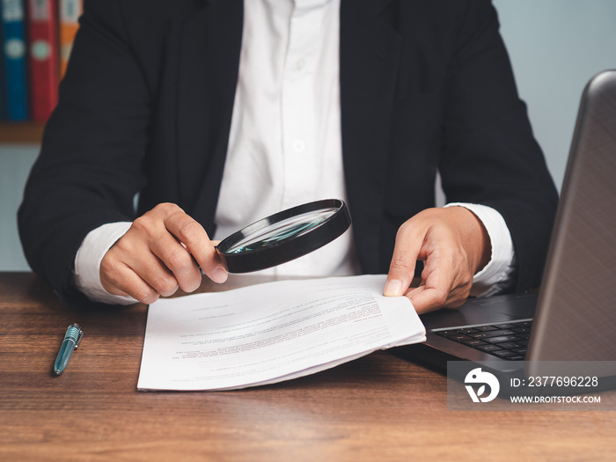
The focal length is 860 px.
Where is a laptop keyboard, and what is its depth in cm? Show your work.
Pixel: (495, 339)
Edge pixels: (433, 333), (527, 341)
Size in pixels = sqrt((527 - 433)^2 + (341 - 333)^2) = 94 px
True size: about 7.3 cm
Depth = focal length * true size / size in pixels = 860 * 7.3 / 94 = 66.8 cm
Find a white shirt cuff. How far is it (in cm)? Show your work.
Pixel: (499, 252)
Edge pixels: (487, 206), (498, 292)
Size in pixels = sqrt((498 - 487)^2 + (292 - 206)^2) = 87 px
True size: about 8.6 cm
Depth = focal length * true size / size in pixels = 860 * 8.6 / 87 = 85.0 cm
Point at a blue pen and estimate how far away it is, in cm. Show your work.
Pixel: (68, 348)
Edge pixels: (55, 374), (77, 324)
Size in pixels = sqrt((77 - 55)^2 + (374 - 324)^2) = 55 px
True size: about 4.3 cm
Depth = focal length * true size / size in pixels = 860 * 4.3 / 55 = 67.2 cm
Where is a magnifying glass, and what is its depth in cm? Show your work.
Pixel: (285, 236)
Edge pixels: (222, 259), (347, 211)
Size in pixels = sqrt((347 - 222)^2 + (259 - 211)^2) = 134 px
True size: about 10.4 cm
Depth = focal length * true size / size in pixels = 860 * 10.4 / 134 = 66.7 cm
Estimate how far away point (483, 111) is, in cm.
108.1
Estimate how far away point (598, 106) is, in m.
0.52
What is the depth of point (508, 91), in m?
1.09
